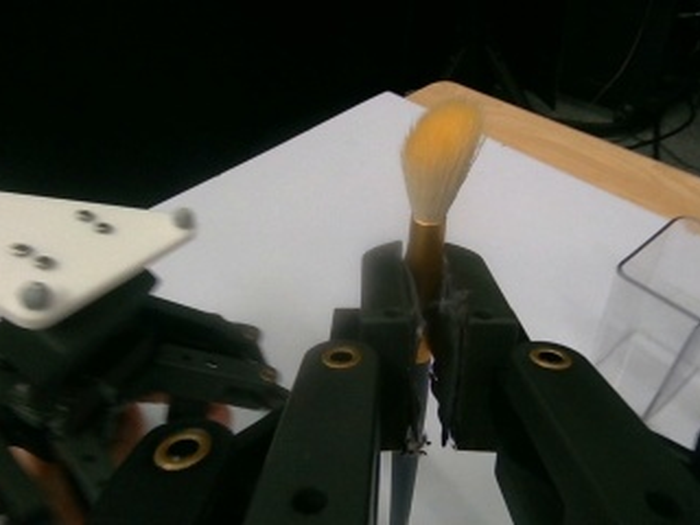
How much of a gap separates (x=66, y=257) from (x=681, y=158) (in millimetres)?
1644

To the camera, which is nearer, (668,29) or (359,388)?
(359,388)

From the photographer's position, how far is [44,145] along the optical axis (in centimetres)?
91.2

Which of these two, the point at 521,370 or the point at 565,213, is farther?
the point at 565,213

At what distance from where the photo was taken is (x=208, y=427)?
6.2cm

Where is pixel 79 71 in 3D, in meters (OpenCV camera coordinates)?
(-0.497, -0.353, 0.893)

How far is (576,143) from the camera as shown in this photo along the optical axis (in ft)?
1.672

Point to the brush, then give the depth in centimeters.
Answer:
(432, 235), 9.4 centimeters

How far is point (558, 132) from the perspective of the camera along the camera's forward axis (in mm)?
530

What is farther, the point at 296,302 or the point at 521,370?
the point at 296,302

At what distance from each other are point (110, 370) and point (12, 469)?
0.041 metres

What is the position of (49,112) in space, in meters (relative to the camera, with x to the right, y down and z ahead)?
(-0.551, -0.276, 0.893)

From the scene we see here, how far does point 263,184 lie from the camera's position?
519 millimetres

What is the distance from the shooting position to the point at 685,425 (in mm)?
246

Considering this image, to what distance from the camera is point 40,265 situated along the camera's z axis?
14.4 cm

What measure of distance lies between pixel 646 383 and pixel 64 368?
27.7 cm

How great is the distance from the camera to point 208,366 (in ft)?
0.633

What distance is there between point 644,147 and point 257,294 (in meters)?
1.468
